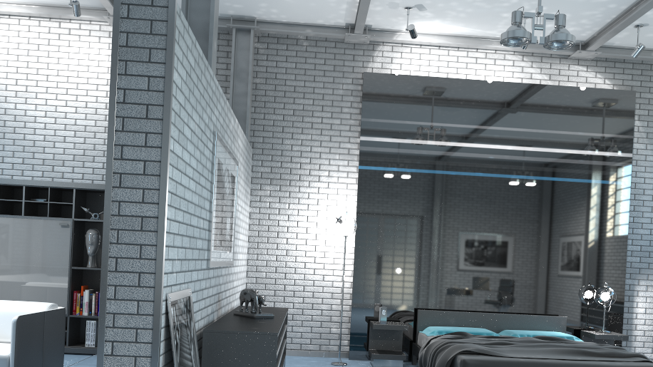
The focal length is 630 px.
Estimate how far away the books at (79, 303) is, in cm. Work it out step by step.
Endpoints: (80, 293), (78, 314)
Real size ≈ 25.0 cm
Apparent size = √((80 - 78)² + (314 - 293)²) = 21 px
Depth = focal length · real size / apparent size = 630 · 25.0 / 21 = 750.0 cm
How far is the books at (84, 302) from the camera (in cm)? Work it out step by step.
Endpoints: (85, 285), (83, 315)
Real size ≈ 34.3 cm
Apparent size = √((85 - 83)² + (315 - 285)²) = 30 px
Depth = focal length · real size / apparent size = 630 · 34.3 / 30 = 720.3 cm
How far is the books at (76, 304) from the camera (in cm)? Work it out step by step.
Endpoints: (76, 290), (76, 314)
Real size ≈ 28.0 cm
Apparent size = 314 - 290 = 24 px
Depth = focal length · real size / apparent size = 630 · 28.0 / 24 = 735.0 cm
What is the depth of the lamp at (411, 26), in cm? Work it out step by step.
Endpoints: (408, 6), (412, 38)
Real size ≈ 35.9 cm
Apparent size = √((412 - 408)² + (38 - 6)²) = 32 px
Depth = focal length · real size / apparent size = 630 · 35.9 / 32 = 706.8 cm
